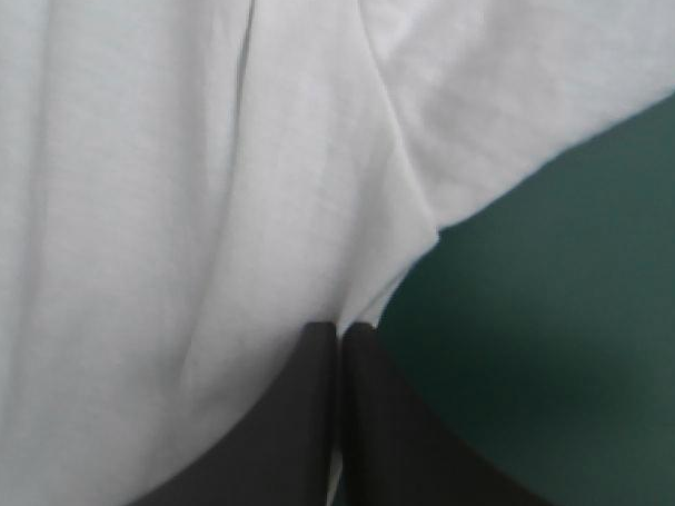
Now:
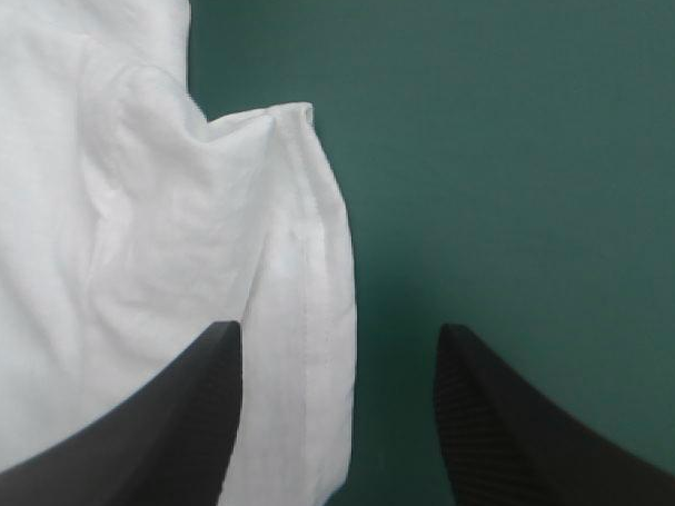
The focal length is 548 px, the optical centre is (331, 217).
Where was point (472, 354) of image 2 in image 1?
on the gripper
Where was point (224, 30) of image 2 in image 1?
out of view
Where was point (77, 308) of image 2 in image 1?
out of view
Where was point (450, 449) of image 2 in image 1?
on the gripper
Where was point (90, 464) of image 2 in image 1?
on the gripper
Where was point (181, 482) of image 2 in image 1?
on the gripper
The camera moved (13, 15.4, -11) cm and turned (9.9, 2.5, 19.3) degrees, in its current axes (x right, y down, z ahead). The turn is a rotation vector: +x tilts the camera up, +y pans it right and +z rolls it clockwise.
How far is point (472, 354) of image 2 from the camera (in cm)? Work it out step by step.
Same point in image 1: it moves with the camera, so can't triangulate
Estimated depth ≈ 10.3 cm
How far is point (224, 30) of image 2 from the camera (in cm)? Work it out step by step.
Same point in image 1: out of view, so can't triangulate
Estimated depth ≈ 22.3 cm
